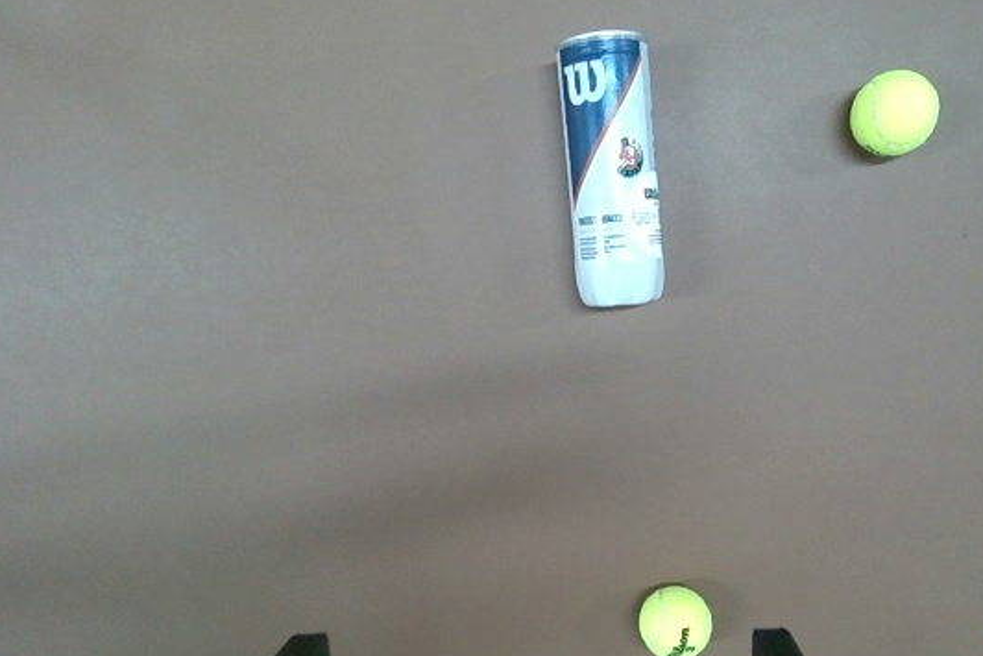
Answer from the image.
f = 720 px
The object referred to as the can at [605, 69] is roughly 21cm long.
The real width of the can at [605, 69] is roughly 7cm.
